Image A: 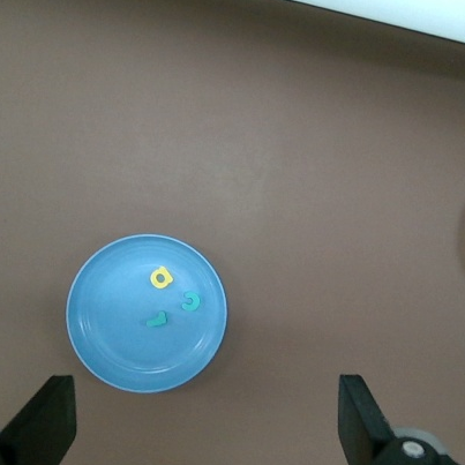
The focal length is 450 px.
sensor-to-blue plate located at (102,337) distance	568 mm
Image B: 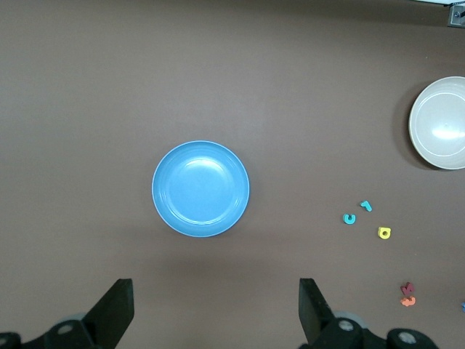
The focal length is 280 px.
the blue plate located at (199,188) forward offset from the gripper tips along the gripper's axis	429 mm
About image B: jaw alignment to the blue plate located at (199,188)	left 63 mm, up 2 mm
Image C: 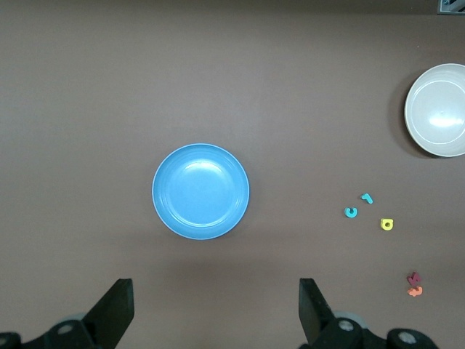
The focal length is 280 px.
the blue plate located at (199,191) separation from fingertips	435 mm
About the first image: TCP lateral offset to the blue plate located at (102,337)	left 162 mm
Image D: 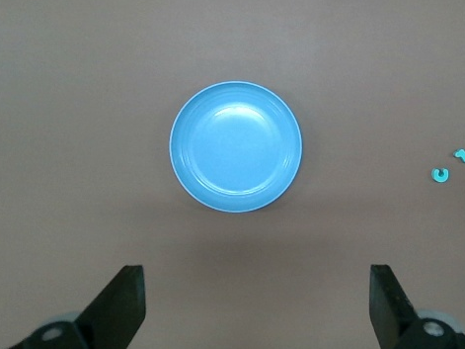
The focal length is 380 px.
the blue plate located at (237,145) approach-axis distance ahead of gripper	429 mm
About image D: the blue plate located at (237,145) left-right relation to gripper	left
